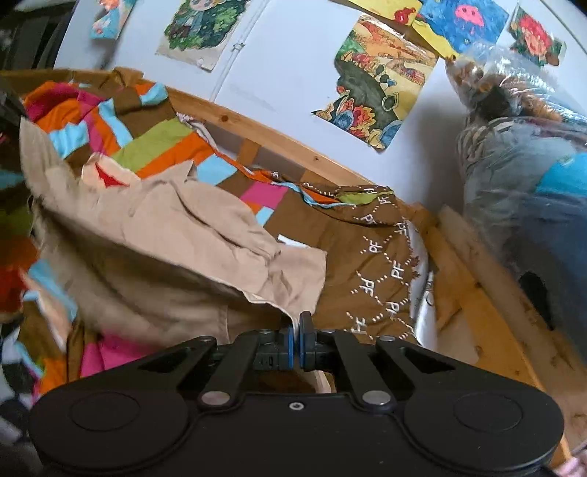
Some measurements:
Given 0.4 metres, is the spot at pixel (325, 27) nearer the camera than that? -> No
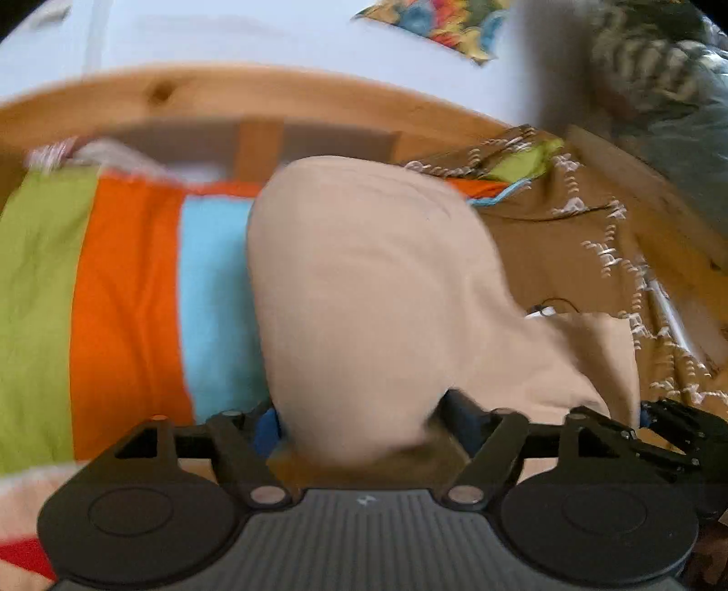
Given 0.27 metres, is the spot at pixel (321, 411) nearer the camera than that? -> Yes
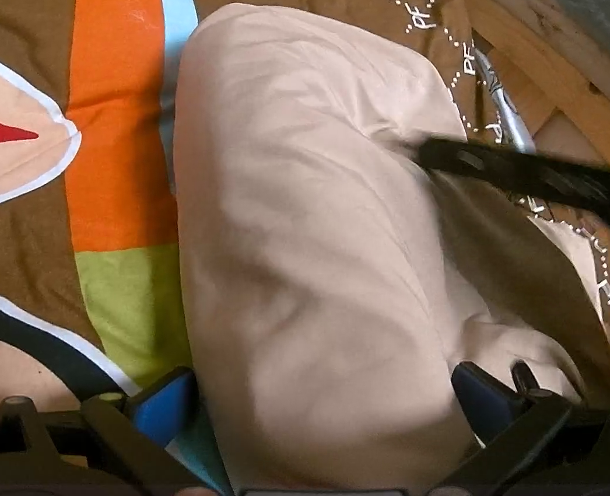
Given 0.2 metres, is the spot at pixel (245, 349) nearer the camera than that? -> Yes
